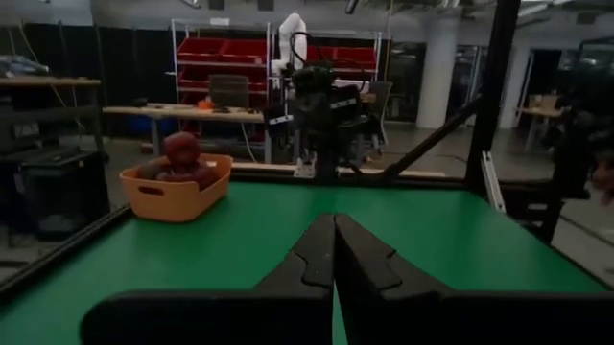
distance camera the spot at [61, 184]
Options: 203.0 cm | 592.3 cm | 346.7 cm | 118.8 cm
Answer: 203.0 cm
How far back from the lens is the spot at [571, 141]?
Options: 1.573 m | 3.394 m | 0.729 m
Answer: 0.729 m
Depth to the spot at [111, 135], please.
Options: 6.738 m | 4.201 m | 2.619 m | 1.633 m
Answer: 4.201 m
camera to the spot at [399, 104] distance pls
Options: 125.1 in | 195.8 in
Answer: 195.8 in
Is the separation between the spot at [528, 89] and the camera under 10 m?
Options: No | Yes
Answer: Yes
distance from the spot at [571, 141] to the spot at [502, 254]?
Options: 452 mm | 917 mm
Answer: 452 mm
